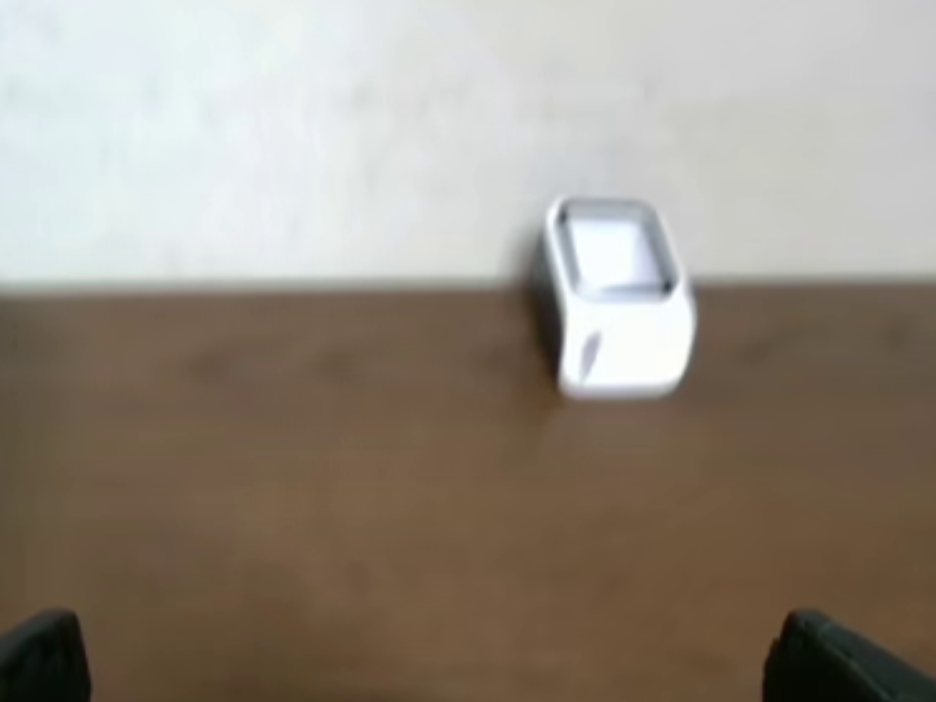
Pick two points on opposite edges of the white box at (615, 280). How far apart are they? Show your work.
Physical span ≈ 14.0 cm
Opposite edges: (615, 200), (615, 396)
Apparent span = 396 − 200 = 196 px
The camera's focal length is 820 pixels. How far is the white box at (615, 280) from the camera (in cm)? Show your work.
Distance from the camera = focal length × physical span ÷ apparent span = 820 × 14.0 ÷ 196 = 58.6 cm
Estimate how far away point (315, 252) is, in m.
0.613
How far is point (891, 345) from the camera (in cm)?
62.3
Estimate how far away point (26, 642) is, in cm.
8.5
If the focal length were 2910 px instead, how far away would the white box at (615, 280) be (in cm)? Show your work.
Distance from the camera = focal length × physical span ÷ apparent span = 2910 × 14.0 ÷ 196 = 207.9 cm
